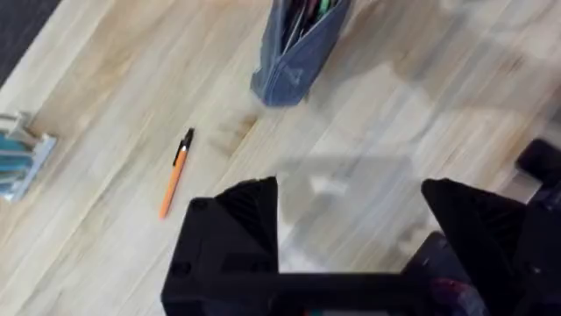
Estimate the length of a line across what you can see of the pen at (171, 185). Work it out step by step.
Physical span ≈ 14.0 cm
Endpoints: (161, 216), (190, 128)
Span in the image = √((190 − 161)² + (216 − 128)²) = 93 px
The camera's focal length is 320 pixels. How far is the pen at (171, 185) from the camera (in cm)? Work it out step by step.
Depth = focal length × physical span ÷ span in the image = 320 × 14.0 ÷ 93 = 48.2 cm
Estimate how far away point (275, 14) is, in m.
0.391
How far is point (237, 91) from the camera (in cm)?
48.2
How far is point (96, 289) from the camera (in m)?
0.497
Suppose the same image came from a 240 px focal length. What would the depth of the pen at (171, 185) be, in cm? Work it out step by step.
Depth = focal length × physical span ÷ span in the image = 240 × 14.0 ÷ 93 = 36.1 cm
